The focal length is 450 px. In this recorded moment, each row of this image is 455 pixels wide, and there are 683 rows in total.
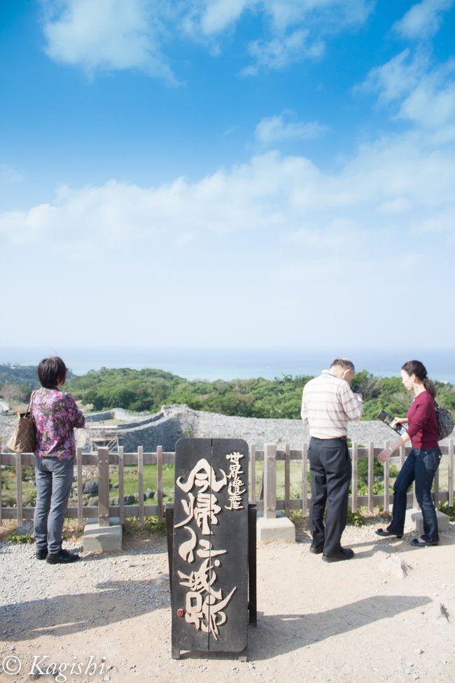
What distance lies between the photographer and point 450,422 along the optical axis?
4711mm

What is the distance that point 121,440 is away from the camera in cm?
1933

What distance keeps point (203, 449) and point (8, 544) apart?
10.5ft

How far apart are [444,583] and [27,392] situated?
1497 inches

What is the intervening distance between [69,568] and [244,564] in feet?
7.30

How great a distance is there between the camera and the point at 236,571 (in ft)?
10.1

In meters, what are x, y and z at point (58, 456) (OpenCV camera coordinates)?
(-1.63, 1.11, 4.32)

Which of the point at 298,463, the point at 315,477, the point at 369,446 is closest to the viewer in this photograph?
the point at 315,477

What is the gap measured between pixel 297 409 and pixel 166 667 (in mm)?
22853

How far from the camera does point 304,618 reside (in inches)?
138

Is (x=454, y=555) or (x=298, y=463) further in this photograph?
(x=298, y=463)

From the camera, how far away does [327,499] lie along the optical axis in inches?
179

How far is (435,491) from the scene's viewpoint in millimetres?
5652

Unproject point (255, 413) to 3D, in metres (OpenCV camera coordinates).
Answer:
(1.65, 4.18, 26.16)

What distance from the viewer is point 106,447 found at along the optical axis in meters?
4.71

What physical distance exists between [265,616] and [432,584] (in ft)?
5.28

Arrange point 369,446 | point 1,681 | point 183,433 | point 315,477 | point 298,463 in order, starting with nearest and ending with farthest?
point 1,681 < point 315,477 < point 369,446 < point 298,463 < point 183,433

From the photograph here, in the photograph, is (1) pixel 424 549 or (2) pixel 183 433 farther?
(2) pixel 183 433

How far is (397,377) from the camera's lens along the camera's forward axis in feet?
88.5

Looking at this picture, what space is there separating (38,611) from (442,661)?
9.90 ft

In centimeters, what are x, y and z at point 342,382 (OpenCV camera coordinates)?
(112, 40, 437)

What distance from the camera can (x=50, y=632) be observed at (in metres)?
3.32

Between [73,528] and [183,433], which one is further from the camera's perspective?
[183,433]
